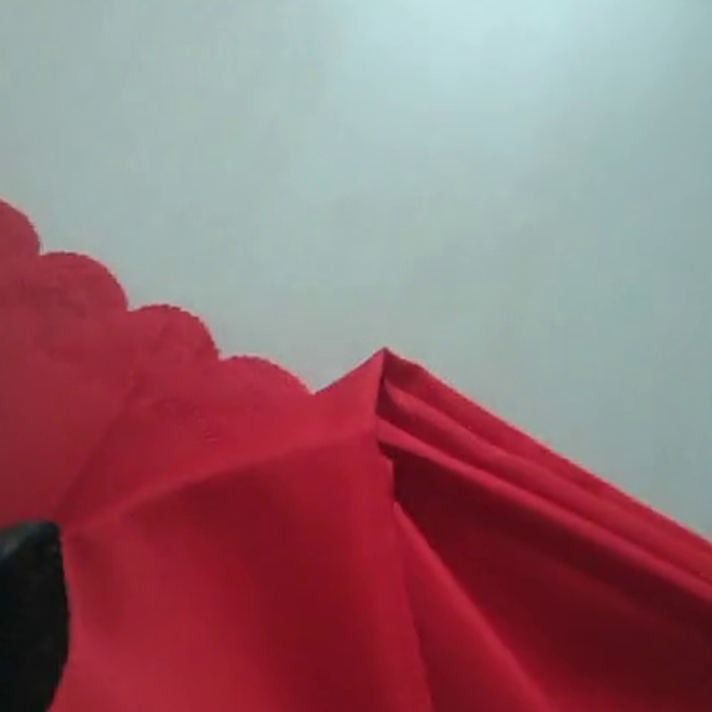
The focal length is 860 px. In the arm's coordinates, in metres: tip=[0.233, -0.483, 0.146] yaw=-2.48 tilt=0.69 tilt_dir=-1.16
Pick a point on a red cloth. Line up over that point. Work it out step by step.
Red cloth: pixel (368, 607)
Spot straight below the gripper: (316, 607)
Offset right in the picture ~ 0.014 m
Offset up in the picture ~ 0.000 m
Picture right, in the arm's axes = (cos(yaw), sin(yaw)) = (cos(-2.48), sin(-2.48)) = (-0.789, -0.614)
Picture up, in the arm's axes = (-sin(yaw), cos(yaw)) = (0.614, -0.789)
Move = offset right * picture right + offset up * picture up = 0.014 * (-0.789, -0.614) + 0.000 * (0.614, -0.789) = (-0.011, -0.009) m
Goal = tip + move = (0.233, -0.483) + (-0.011, -0.009) = (0.222, -0.492) m
Length of the move = sqrt((-0.011)**2 + (-0.009)**2) = 0.014 m
Lined up already (within 0.02 m)? 0.014 < 0.02, so yes
